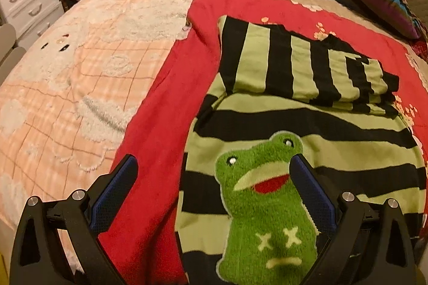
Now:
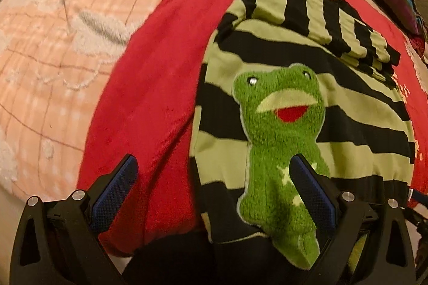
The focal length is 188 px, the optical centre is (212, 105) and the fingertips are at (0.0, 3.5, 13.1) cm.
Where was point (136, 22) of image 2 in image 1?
[132, 107]
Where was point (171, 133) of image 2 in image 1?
[161, 212]
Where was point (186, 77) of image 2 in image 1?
[172, 164]
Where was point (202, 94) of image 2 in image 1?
[184, 180]
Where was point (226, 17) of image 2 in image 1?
[206, 100]
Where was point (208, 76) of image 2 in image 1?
[188, 165]
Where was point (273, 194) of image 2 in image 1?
[247, 259]
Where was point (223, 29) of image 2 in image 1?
[203, 114]
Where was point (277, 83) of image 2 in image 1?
[253, 161]
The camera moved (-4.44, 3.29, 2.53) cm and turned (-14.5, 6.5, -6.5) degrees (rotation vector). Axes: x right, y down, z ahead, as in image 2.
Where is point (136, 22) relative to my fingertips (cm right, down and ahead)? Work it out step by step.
Same point in image 1: (132, 107)
Lens distortion: too large to triangulate
Estimated depth ≈ 20.9 cm
Right of the camera ≈ -9.8 cm
Down from the camera ≈ -10.7 cm
From the fingertips = (right, down, depth) − fingertips = (-9.8, -10.7, 20.9) − (0.0, 3.5, 13.1) = (-9.8, -14.2, 7.8) cm
Would closing now pinch that exact spot? no
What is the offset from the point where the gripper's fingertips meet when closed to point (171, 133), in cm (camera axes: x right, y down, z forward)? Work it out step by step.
Same point in image 1: (161, 212)
Lens distortion: too large to triangulate
Estimated depth ≈ 14.2 cm
Right of the camera = (x − centre x) × depth / focal length = (171 − 212) × 14.2 / 188 = -3.1 cm
Down from the camera = (y − centre y) × depth / focal length = (133 − 105) × 14.2 / 188 = 2.1 cm
From the fingertips = (right, down, depth) − fingertips = (-3.1, 2.1, 14.2) − (0.0, 3.5, 13.1) = (-3.1, -1.4, 1.1) cm
Would closing now pinch that exact spot? maybe
